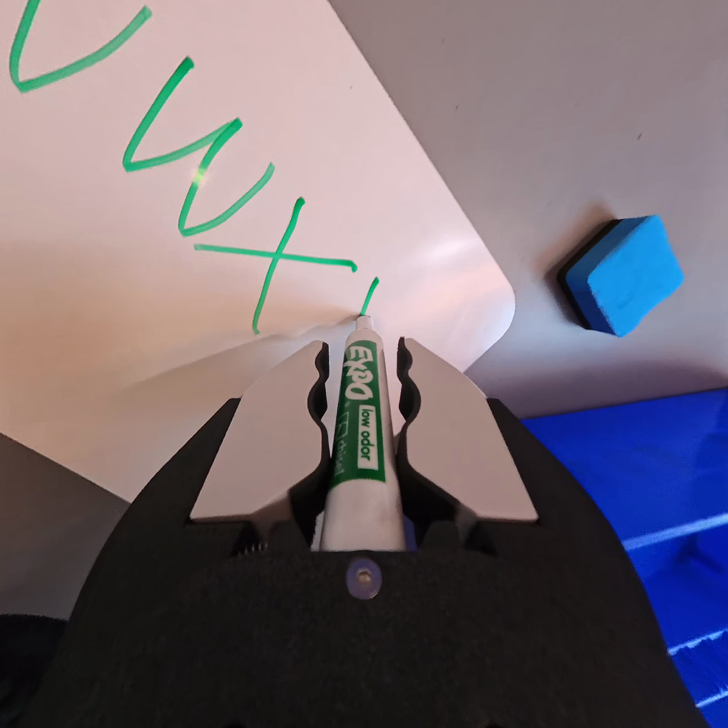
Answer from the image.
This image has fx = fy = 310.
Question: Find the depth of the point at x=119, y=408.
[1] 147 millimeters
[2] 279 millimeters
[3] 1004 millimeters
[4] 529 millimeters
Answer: [1] 147 millimeters

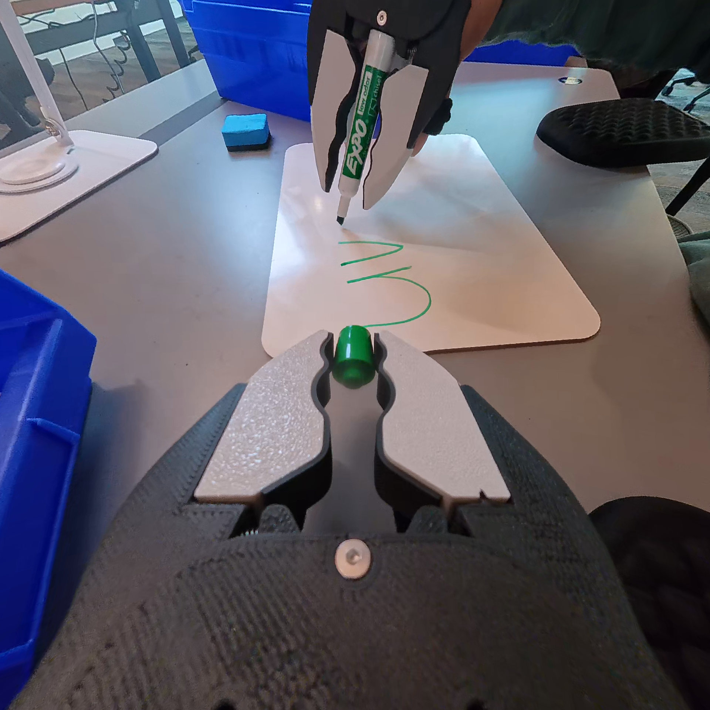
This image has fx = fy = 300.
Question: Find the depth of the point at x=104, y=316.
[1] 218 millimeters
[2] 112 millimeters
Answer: [1] 218 millimeters

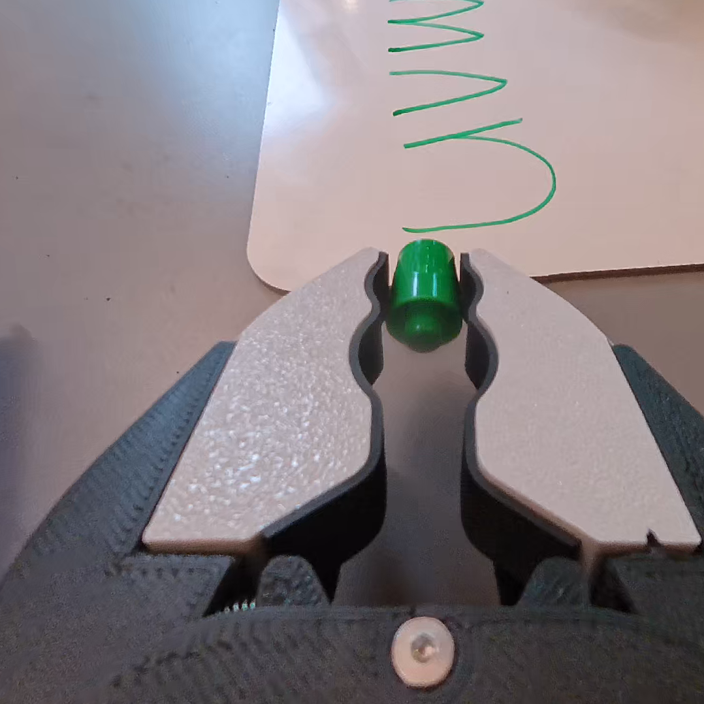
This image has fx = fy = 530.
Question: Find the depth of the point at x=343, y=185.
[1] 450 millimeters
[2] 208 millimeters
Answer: [2] 208 millimeters

